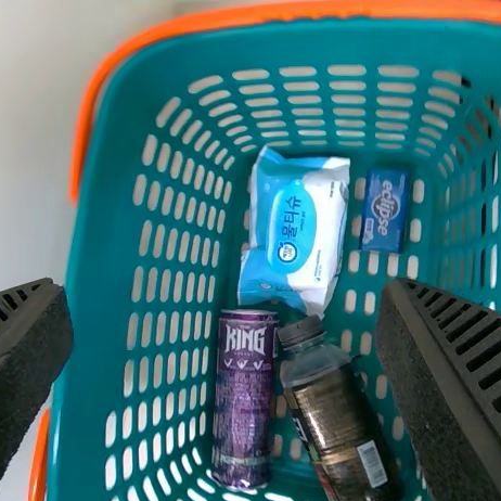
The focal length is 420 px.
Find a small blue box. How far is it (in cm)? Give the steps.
Pixel: (384, 210)
Edges: (380, 250), (389, 169)
Apparent size = sqrt((389 - 380)^2 + (250 - 169)^2) = 81 px
Actual size: about 7.5 cm
Depth = focal length * actual size / apparent size = 420 * 7.5 / 81 = 38.9 cm
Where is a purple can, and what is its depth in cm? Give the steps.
Pixel: (245, 399)
Edges: (239, 489), (248, 310)
Apparent size = sqrt((248 - 239)^2 + (489 - 310)^2) = 179 px
Actual size: about 15.1 cm
Depth = focal length * actual size / apparent size = 420 * 15.1 / 179 = 35.4 cm
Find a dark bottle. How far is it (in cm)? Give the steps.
Pixel: (343, 432)
Edges: (299, 436), (370, 406)
Apparent size = sqrt((370 - 299)^2 + (436 - 406)^2) = 77 px
Actual size: about 6.3 cm
Depth = focal length * actual size / apparent size = 420 * 6.3 / 77 = 34.4 cm
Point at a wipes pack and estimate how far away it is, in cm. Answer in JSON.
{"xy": [295, 230], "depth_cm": 37.5}
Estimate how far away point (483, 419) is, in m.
0.071
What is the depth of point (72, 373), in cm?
24.8
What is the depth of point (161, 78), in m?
0.283
